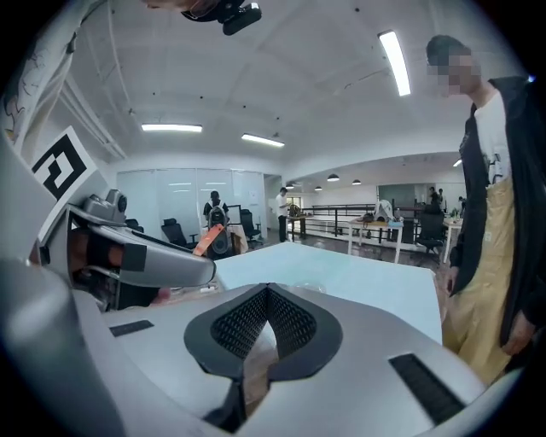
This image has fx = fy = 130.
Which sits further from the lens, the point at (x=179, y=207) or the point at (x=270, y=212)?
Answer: the point at (x=270, y=212)
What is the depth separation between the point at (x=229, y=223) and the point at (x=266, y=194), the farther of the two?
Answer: 1.71 m
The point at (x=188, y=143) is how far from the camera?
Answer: 2.77 m
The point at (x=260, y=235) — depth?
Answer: 3.99 m
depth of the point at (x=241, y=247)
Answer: 2.99 m
